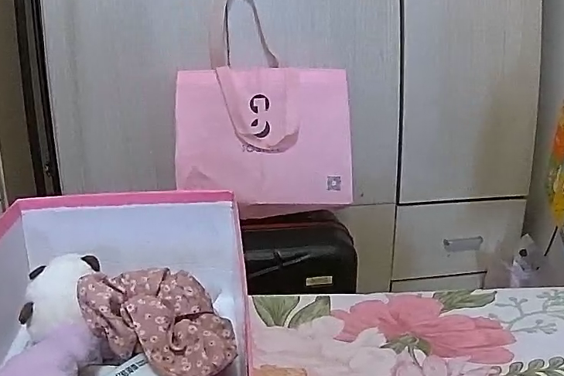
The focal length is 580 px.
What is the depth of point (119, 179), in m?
1.12
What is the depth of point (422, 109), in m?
1.10
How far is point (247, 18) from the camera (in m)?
1.00
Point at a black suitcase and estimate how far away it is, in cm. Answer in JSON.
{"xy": [305, 253], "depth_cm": 97.2}
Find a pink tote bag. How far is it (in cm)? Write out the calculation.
Pixel: (266, 134)
Endpoints: (175, 103), (347, 101)
Size in pixels = sqrt((347 - 175)^2 + (103 - 101)^2) = 172 px
Physical size ≈ 30.4 cm
Depth = focal length * physical size / size in pixels = 580 * 30.4 / 172 = 102.5 cm
